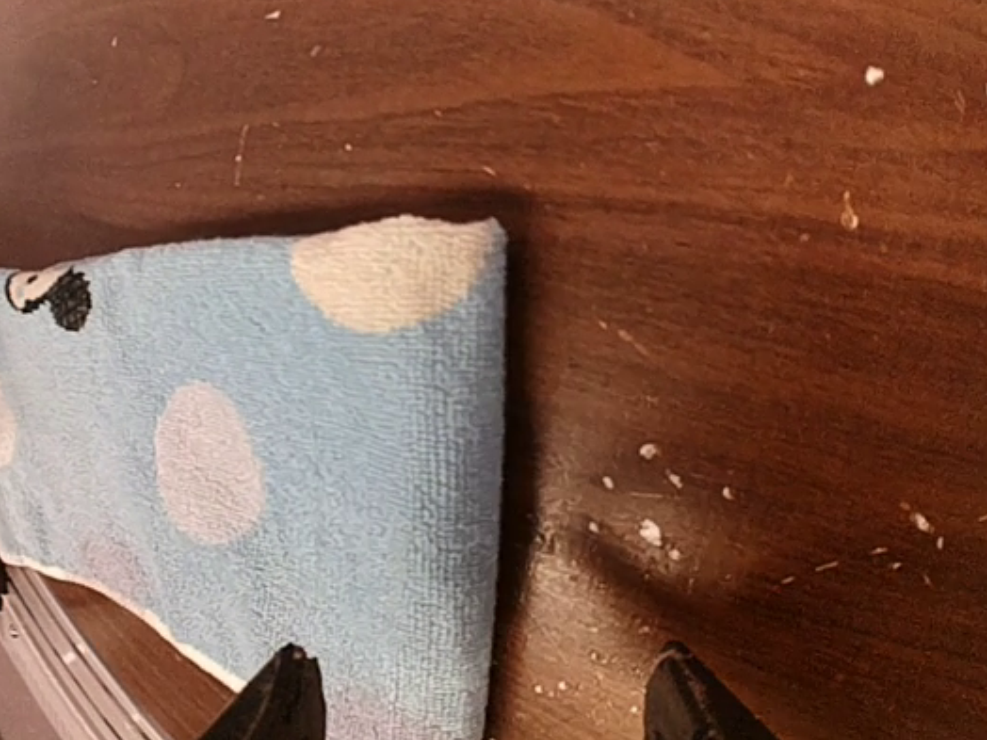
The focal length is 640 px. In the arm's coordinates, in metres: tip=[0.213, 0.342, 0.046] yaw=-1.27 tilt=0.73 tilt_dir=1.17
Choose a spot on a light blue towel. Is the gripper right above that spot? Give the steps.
Light blue towel: at (242, 435)
Spot straight below the gripper: (575, 610)
Gap right in the image ≈ -0.074 m
Gap up in the image ≈ 0.034 m
Image right, in the arm's axes = (cos(yaw), sin(yaw)) = (cos(-1.27), sin(-1.27)) = (0.296, -0.955)
Image up, in the arm's axes = (-sin(yaw), cos(yaw)) = (0.955, 0.296)
Move = gap right × image right + gap up × image up = -0.074 × (0.296, -0.955) + 0.034 × (0.955, 0.296) = (0.011, 0.081) m
New position = tip + move = (0.213, 0.342) + (0.011, 0.081) = (0.224, 0.423) m
Length of the move = √(0.011² + 0.081²) = 0.082 m
Lined up (within 0.02 m)? 0.082 ≥ 0.02, so no
